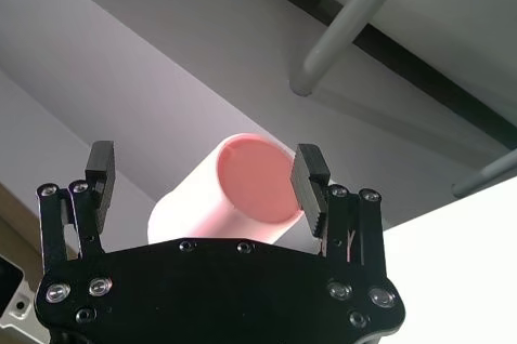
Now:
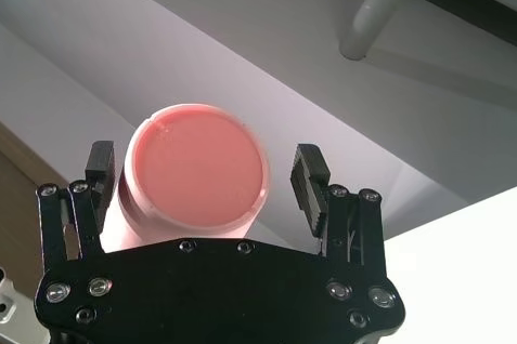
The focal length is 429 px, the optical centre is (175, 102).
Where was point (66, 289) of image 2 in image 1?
on the gripper
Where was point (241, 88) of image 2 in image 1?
[201, 113]
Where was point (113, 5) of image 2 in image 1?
[82, 25]
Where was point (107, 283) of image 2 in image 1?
on the gripper
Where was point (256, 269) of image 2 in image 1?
on the gripper
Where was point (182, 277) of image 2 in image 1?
on the gripper
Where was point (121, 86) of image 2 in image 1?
[78, 102]
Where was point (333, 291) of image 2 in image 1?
on the gripper
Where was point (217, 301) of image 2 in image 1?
on the gripper
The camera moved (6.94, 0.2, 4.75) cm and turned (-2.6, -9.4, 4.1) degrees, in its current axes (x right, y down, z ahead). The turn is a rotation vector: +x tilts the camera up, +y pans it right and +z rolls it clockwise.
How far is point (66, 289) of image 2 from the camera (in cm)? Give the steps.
Same point in image 1: it moves with the camera, so can't triangulate
Estimated depth ≈ 10.7 cm
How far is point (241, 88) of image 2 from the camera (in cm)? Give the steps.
Same point in image 1: (201, 113)
Lens distortion: small
Corrected for the turn = (201, 113) rotated by (2.6, 9.4, -4.1) degrees = (273, 89)
Shift in x = 273 - 241 = 32 px
Pixels from centre = 273 - 175 = 98 px
Depth = (focal length * move right - pixels from centre * move ahead) / shift = (429 * 6.94 - 98 * 4.75) / 32 = (2977.26 - 465.5) / 32 = 2511.76 / 32 = 78.5 cm
